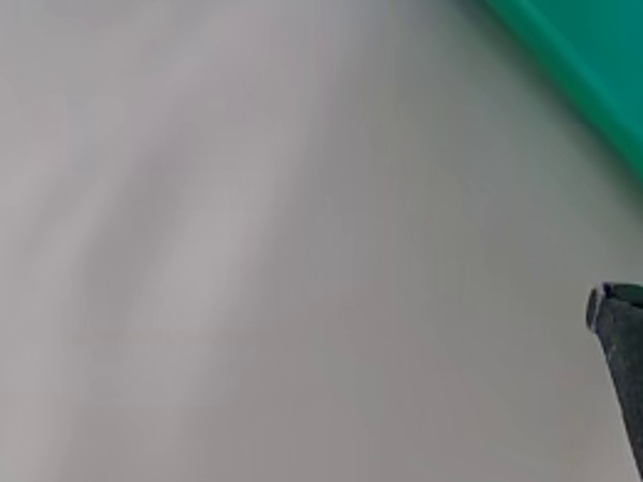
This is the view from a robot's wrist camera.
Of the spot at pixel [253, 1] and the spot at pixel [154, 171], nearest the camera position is the spot at pixel [154, 171].
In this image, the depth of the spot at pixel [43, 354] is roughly 19.0 cm.
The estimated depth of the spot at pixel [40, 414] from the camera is 18.2 cm.
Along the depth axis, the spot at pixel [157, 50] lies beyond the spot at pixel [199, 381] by 5.3 cm.
